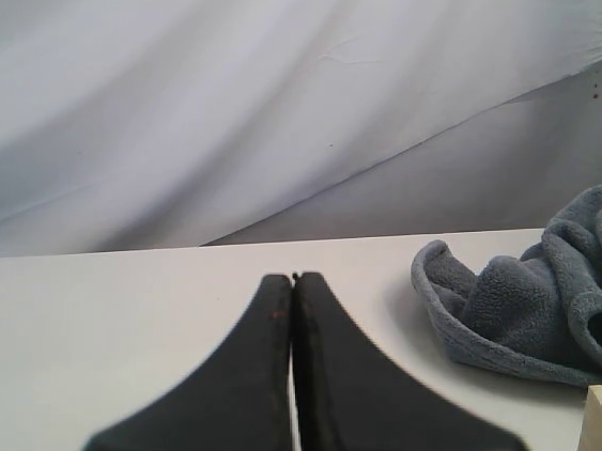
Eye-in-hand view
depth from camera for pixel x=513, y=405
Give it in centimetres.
around 34.3 cm
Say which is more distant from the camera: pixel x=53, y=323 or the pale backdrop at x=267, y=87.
the pale backdrop at x=267, y=87
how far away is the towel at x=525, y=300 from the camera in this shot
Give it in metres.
around 0.340 m
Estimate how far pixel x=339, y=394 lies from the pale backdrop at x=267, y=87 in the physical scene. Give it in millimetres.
around 607 mm
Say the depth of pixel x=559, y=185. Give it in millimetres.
around 778 mm
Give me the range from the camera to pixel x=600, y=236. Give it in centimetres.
around 34.5 cm
